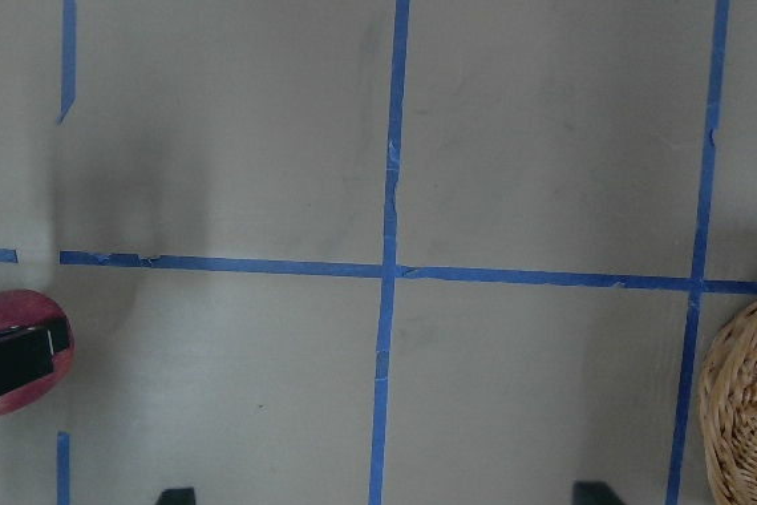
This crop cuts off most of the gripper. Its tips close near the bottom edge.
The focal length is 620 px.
TCP to the red apple at pixel x=8, y=308 along tool axis ... 25.2 centimetres
fingers-to-red apple at pixel x=8, y=308 vertical offset, tool frame ... 0.8 centimetres up
required lateral move for the red apple at pixel x=8, y=308 ... left
